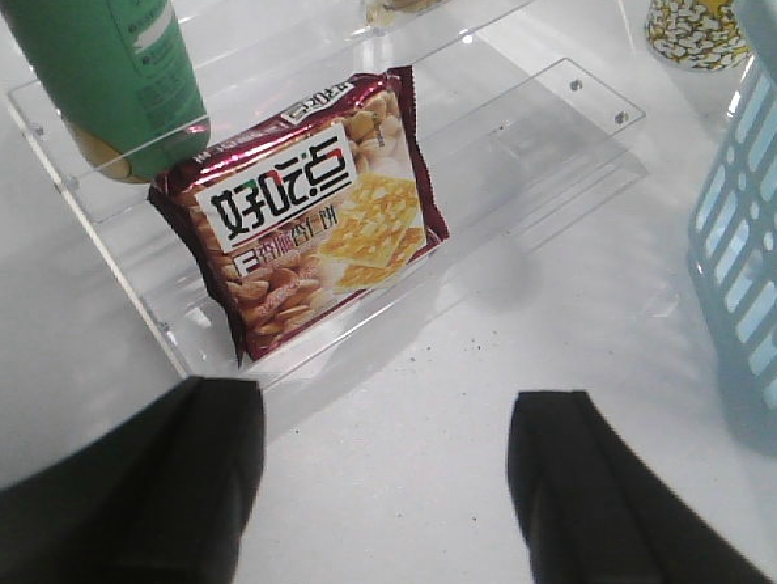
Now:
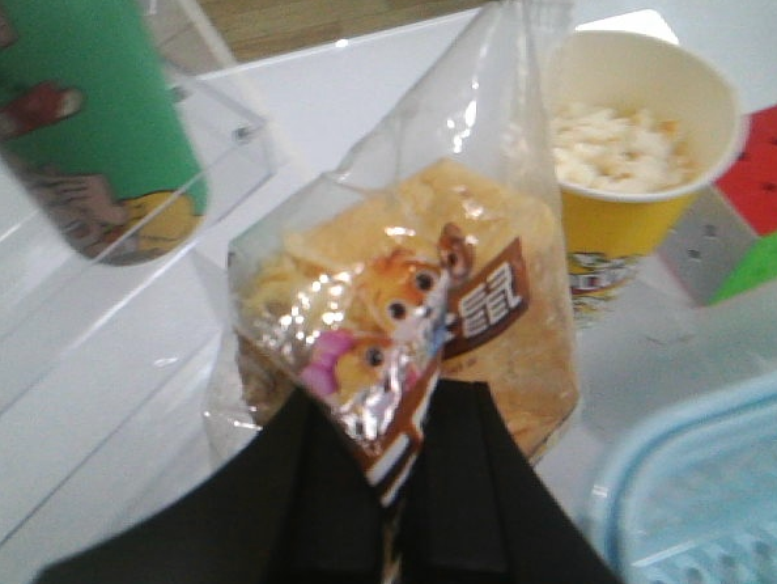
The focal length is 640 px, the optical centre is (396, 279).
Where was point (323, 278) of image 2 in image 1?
out of view
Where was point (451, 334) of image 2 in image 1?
out of view
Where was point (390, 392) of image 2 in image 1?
out of view
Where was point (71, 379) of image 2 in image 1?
[276, 24]
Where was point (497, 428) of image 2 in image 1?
on the gripper
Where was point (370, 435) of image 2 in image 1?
out of view
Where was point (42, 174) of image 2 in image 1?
out of view
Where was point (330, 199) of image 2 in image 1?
out of view
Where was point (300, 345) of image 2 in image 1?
out of view
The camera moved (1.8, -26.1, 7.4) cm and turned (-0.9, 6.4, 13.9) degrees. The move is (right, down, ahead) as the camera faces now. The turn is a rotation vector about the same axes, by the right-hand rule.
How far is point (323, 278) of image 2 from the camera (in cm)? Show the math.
Match in image 1: out of view, so can't triangulate
Depth by eye ≈ 9.7 cm
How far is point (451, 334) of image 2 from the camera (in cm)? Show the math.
Match in image 1: out of view, so can't triangulate
Depth by eye ≈ 11.3 cm
